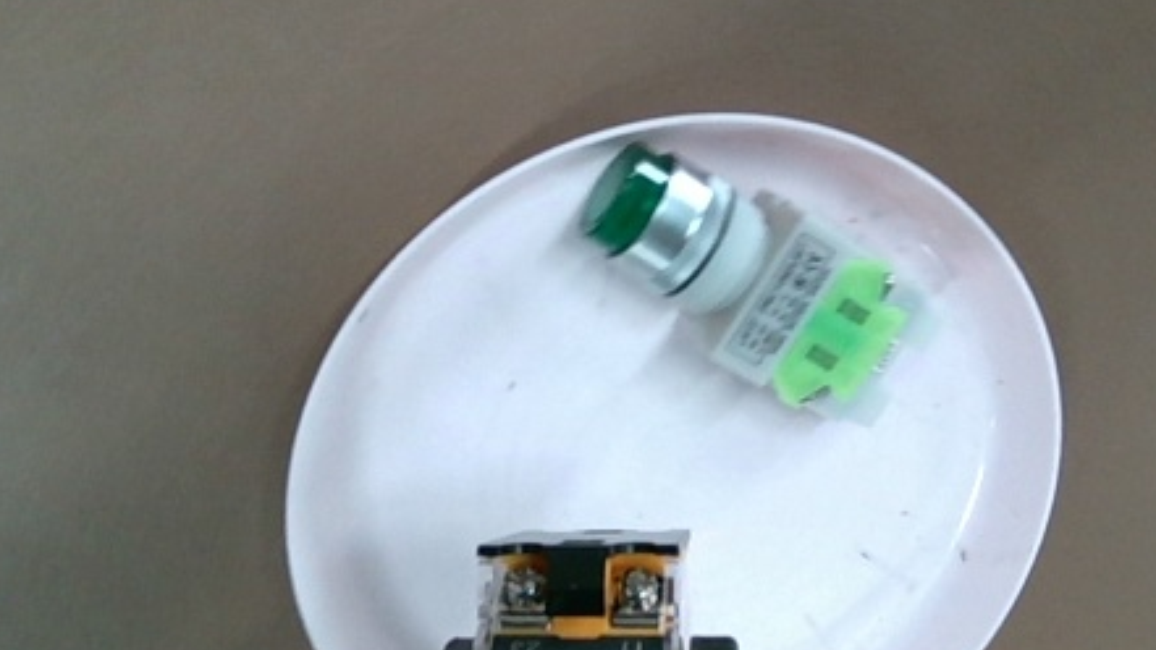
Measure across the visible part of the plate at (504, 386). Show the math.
Actual size ≈ 18.0 cm
Edge pixels: (304, 409), (1057, 455)
Size in pixels = sqrt((1057 - 304)^2 + (455 - 409)^2) = 754 px
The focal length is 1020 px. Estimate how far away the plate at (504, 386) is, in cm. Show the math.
Distance from the camera = focal length * actual size / size in pixels = 1020 * 18.0 / 754 = 24.4 cm
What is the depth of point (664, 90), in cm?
22.3
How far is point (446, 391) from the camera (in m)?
0.229
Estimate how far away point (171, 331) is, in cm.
21.5
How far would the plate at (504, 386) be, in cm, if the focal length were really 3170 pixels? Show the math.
Distance from the camera = focal length * actual size / size in pixels = 3170 * 18.0 / 754 = 75.7 cm
